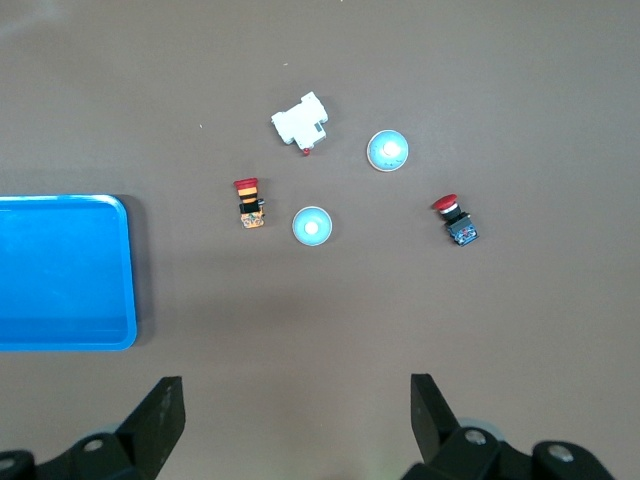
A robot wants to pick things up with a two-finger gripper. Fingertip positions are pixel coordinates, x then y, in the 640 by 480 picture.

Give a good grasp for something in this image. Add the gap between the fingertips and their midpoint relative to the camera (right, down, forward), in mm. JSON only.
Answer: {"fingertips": [[437, 228], [470, 211]], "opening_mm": 57, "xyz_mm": [211, -35, 620]}

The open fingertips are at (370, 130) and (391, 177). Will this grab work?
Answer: Yes

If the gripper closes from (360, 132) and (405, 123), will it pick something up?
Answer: No

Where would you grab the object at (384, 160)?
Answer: [[372, 130], [402, 172]]

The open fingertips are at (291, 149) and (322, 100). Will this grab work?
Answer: Yes

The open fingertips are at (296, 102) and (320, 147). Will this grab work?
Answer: Yes

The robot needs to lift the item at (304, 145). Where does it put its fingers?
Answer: [[280, 142], [330, 113]]

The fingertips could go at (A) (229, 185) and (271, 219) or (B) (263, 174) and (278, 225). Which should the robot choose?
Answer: A

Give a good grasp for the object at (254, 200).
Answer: [[236, 205], [270, 199]]

